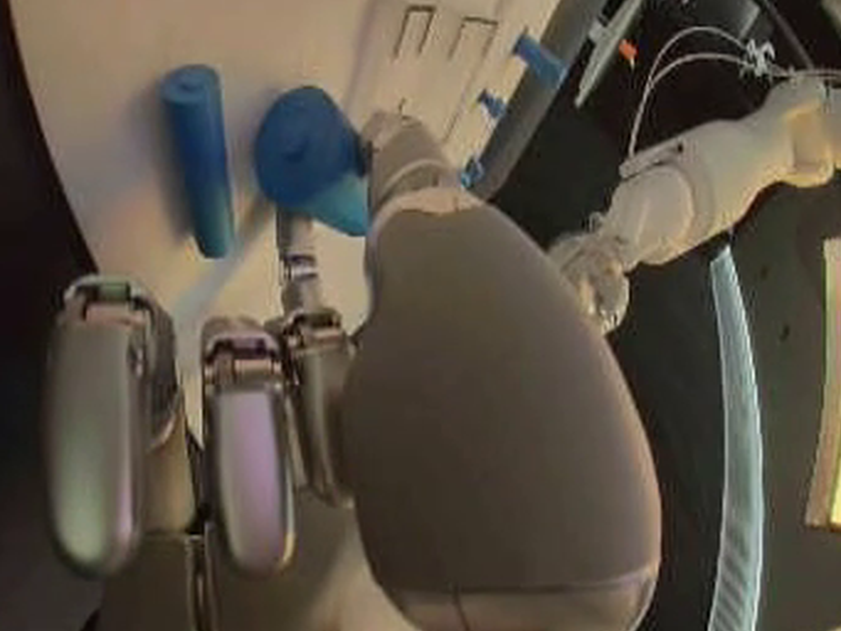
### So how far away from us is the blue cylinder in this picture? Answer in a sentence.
The estimated depth of the blue cylinder from the camera is 0.079 m.

